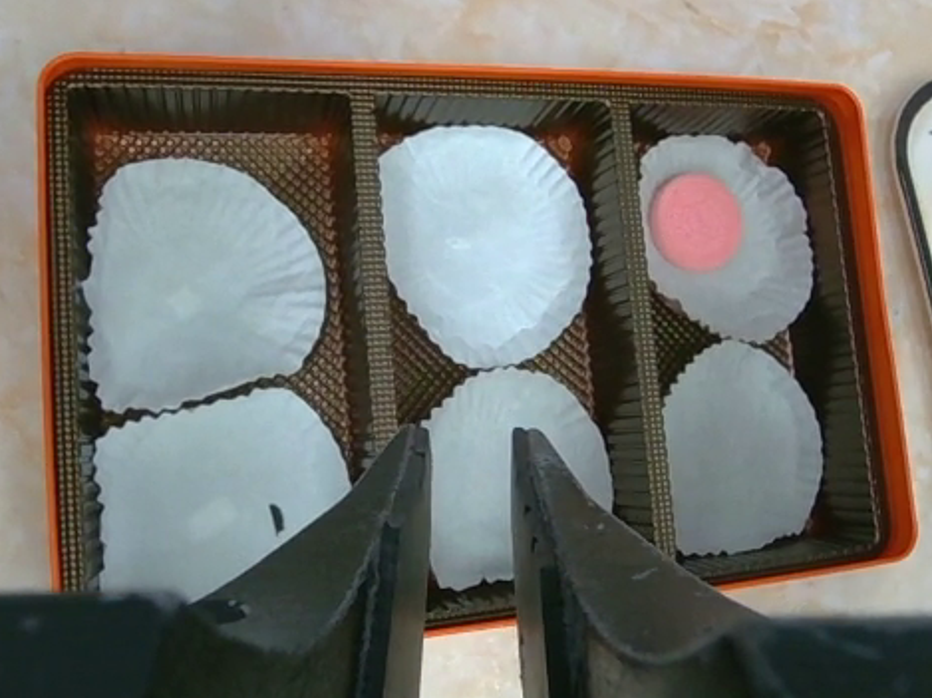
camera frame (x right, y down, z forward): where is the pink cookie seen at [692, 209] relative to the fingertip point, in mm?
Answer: (101, -77, 238)
